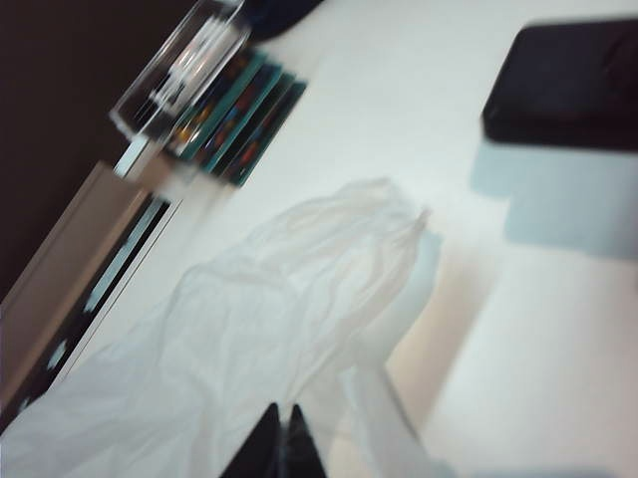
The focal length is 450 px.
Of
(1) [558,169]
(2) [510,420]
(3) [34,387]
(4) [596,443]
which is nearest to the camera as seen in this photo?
(4) [596,443]

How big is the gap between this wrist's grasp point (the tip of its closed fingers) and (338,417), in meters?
0.195

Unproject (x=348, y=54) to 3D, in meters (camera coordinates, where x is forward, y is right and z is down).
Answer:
(0.451, 0.021, -0.185)

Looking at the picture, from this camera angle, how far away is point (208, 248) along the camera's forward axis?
44.0 centimetres

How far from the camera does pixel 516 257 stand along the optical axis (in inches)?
10.63

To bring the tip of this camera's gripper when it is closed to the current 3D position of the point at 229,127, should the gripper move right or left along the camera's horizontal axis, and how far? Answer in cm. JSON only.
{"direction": "left", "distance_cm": 8.9}

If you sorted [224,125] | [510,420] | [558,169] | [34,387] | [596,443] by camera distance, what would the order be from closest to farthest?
1. [596,443]
2. [510,420]
3. [558,169]
4. [224,125]
5. [34,387]

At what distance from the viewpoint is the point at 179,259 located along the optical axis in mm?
460

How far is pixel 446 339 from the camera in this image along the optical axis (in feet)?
0.894

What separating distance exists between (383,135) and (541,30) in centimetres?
18.3

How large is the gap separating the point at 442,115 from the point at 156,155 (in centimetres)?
38.9

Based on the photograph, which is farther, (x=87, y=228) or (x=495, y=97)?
(x=87, y=228)

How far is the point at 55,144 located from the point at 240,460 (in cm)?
56.3

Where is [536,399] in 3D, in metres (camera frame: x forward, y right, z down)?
(0.233, 0.107, 0.082)

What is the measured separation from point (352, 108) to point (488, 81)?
0.401 feet

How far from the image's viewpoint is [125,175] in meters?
0.604

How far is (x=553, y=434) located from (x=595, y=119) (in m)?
0.152

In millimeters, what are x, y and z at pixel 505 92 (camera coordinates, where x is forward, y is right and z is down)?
(185, 73, -60)

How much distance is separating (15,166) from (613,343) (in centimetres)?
58.3

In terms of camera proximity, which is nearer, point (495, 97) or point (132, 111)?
point (495, 97)

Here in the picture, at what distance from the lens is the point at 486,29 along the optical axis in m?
0.361

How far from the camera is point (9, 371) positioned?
0.540 m

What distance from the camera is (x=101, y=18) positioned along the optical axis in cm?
51.9

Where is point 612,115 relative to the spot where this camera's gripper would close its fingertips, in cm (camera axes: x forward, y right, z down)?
(6.3, 10.8, -8.1)

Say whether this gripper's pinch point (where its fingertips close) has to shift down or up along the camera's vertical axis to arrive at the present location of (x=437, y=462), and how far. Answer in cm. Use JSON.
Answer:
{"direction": "down", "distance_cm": 8.2}

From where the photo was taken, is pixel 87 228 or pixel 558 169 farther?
pixel 87 228

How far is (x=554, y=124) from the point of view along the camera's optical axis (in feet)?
0.553
